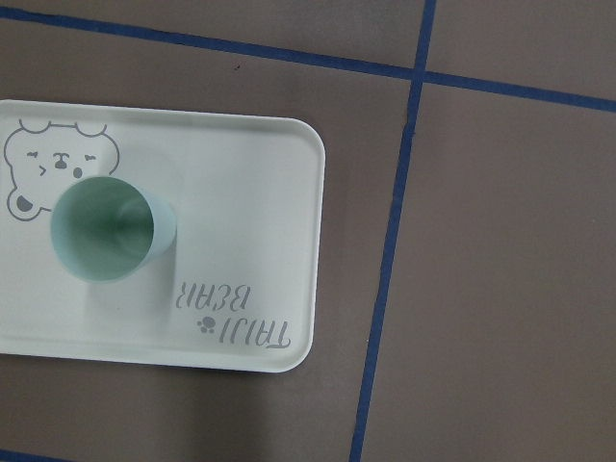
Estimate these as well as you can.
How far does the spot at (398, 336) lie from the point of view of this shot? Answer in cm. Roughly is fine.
40 centimeters.

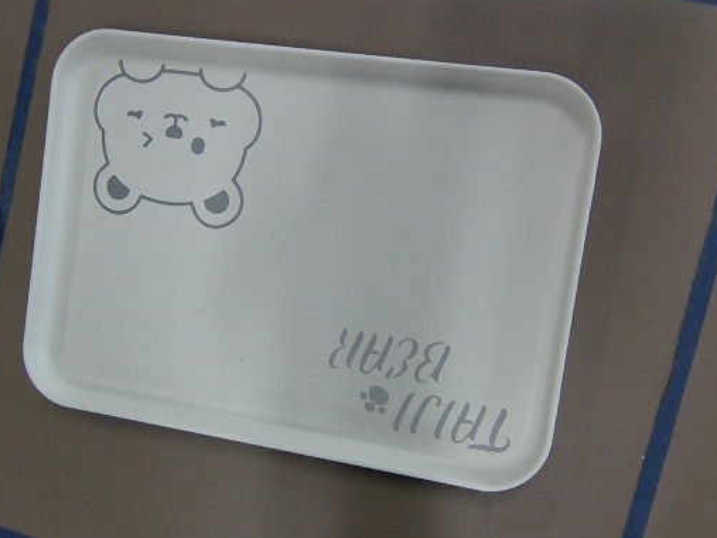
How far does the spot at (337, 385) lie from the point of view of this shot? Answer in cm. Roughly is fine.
37 centimeters.

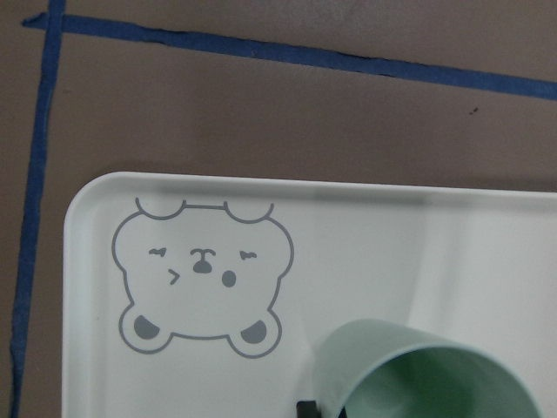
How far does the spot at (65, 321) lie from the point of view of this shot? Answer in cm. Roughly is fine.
22 centimeters.

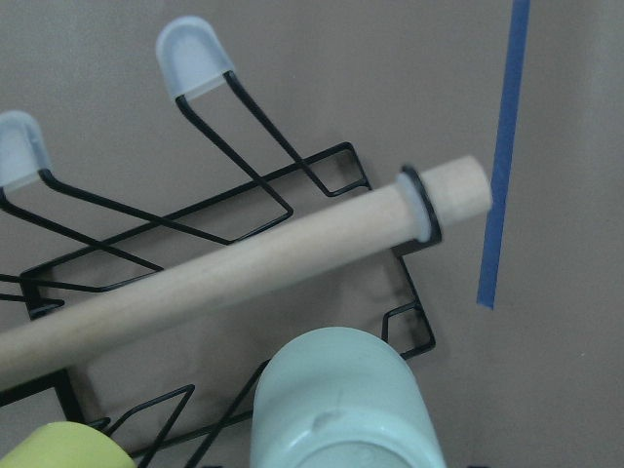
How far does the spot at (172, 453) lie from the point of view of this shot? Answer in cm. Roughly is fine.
28 centimeters.

